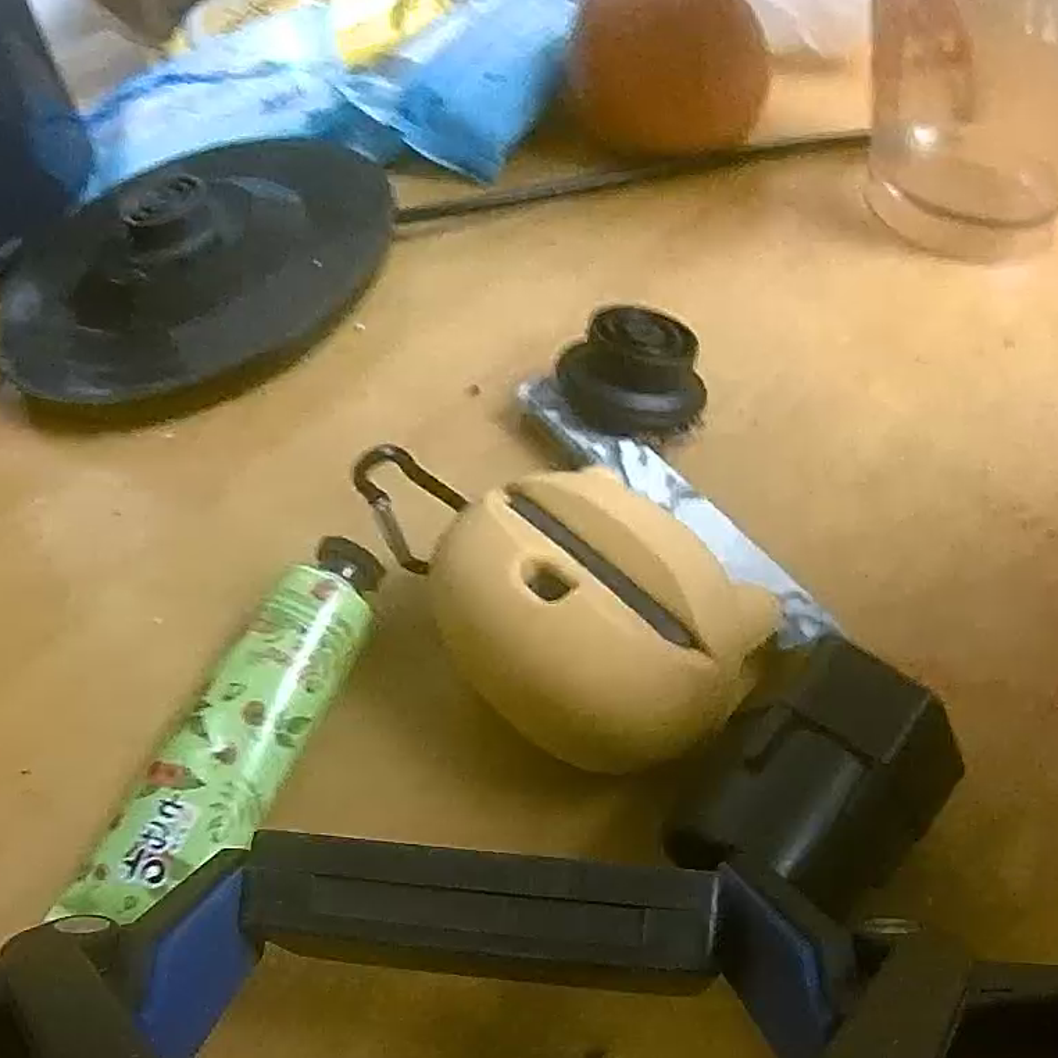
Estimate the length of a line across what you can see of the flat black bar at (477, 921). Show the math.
True size: about 1.7 cm
Endpoints: (473, 974), (484, 852)
Size in the image = sqrt((484 - 473)^2 + (974 - 852)^2) = 122 px
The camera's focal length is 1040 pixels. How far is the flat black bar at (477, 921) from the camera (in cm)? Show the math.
Depth = focal length * true size / size in the image = 1040 * 1.7 / 122 = 14.5 cm
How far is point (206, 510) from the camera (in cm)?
28.3
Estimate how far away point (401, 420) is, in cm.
29.2
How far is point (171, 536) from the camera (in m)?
0.28
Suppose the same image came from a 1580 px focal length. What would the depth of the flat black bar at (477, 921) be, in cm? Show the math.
Depth = focal length * true size / size in the image = 1580 * 1.7 / 122 = 22.0 cm
